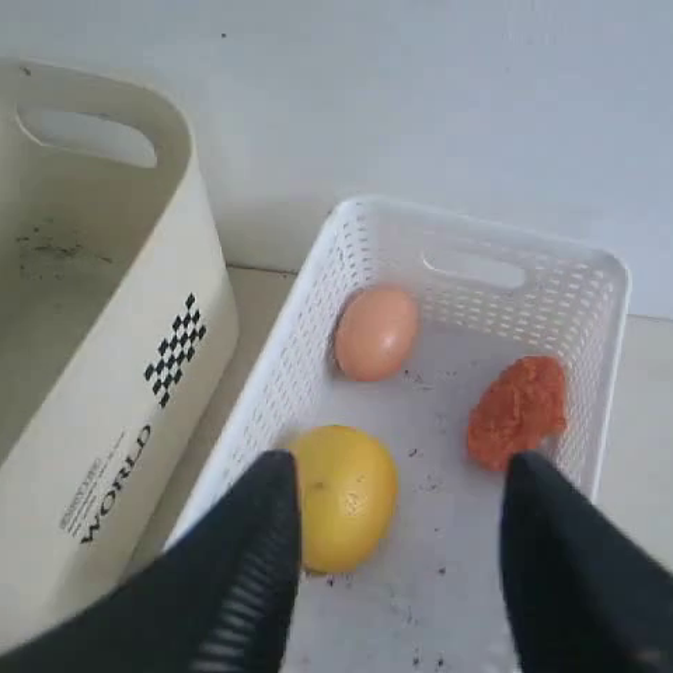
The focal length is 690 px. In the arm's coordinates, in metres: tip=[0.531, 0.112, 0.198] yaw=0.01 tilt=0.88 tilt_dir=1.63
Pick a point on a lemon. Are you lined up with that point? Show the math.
Lemon: at (347, 468)
Spot straight below the gripper: (420, 633)
Gap right in the picture ≈ -0.031 m
Gap up in the picture ≈ 0.060 m
Picture right, in the arm's axes = (cos(yaw), sin(yaw)) = (cos(0.01), sin(0.01)) = (1.000, 0.010)
Picture up, in the arm's axes = (-sin(yaw), cos(yaw)) = (-0.010, 1.000)
Move = gap right × picture right + gap up × picture up = -0.031 × (1.000, 0.010) + 0.060 × (-0.010, 1.000) = (-0.032, 0.060) m
New position = tip + move = (0.531, 0.112) + (-0.032, 0.060) = (0.499, 0.172) m
Distance to move = √((-0.032)² + 0.060²) = 0.068 m
Lined up (within 0.02 m)? 0.068 ≥ 0.02, so no
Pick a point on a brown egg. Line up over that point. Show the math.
Brown egg: at (377, 330)
Spot straight below the gripper: (420, 633)
Gap right in the picture ≈ -0.022 m
Gap up in the picture ≈ 0.142 m
Picture right, in the arm's axes = (cos(yaw), sin(yaw)) = (cos(0.01), sin(0.01)) = (1.000, 0.010)
Picture up, in the arm's axes = (-sin(yaw), cos(yaw)) = (-0.010, 1.000)
Move = gap right × picture right + gap up × picture up = -0.022 × (1.000, 0.010) + 0.142 × (-0.010, 1.000) = (-0.023, 0.142) m
New position = tip + move = (0.531, 0.112) + (-0.023, 0.142) = (0.508, 0.254) m
Distance to move = √((-0.023)² + 0.142²) = 0.144 m
Lined up to begin with (within 0.02 m)? 0.144 ≥ 0.02, so no
